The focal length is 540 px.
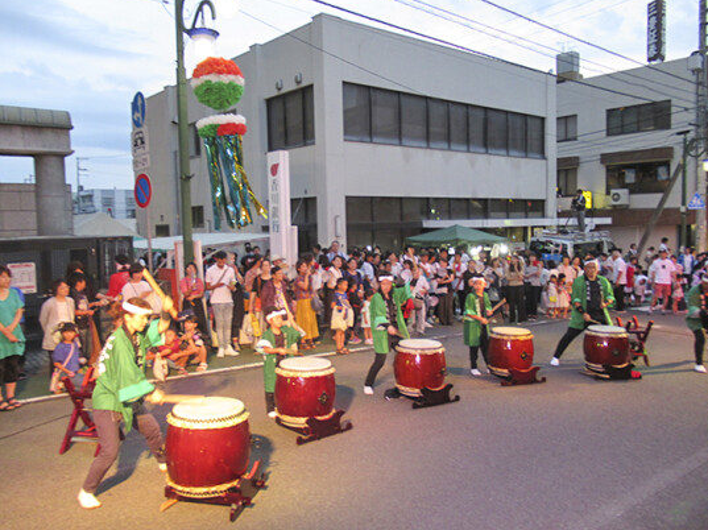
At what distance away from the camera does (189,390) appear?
326 inches

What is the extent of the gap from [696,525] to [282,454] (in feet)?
12.5

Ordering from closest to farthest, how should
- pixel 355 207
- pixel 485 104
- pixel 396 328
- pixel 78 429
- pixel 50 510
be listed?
1. pixel 50 510
2. pixel 78 429
3. pixel 396 328
4. pixel 355 207
5. pixel 485 104

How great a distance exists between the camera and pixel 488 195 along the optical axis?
24.8 meters

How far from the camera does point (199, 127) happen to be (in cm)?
1229

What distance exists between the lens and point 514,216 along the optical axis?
26.5m

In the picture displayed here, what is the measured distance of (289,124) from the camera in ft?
67.7

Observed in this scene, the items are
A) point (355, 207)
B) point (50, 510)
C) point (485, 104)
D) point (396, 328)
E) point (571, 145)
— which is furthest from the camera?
point (571, 145)

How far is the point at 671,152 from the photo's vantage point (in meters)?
32.0

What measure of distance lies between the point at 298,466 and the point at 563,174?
35.8 meters

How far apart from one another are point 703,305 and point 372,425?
6.21 m

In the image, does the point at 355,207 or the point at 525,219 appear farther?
the point at 525,219

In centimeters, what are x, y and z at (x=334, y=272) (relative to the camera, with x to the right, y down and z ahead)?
(-45, 16, 1220)

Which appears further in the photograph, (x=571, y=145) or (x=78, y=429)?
(x=571, y=145)

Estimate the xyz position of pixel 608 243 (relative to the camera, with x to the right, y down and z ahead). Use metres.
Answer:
(11.63, -1.00, 24.69)

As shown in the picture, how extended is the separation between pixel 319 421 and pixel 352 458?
0.65m

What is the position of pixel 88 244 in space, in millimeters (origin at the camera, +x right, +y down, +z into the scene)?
(-5463, -424, 11121)

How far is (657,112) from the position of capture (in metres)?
32.7

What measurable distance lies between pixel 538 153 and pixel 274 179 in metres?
18.7

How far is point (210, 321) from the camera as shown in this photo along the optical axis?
11.1 meters

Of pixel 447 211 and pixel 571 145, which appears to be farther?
pixel 571 145

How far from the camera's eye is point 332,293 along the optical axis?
1263 centimetres

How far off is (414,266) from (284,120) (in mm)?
10332
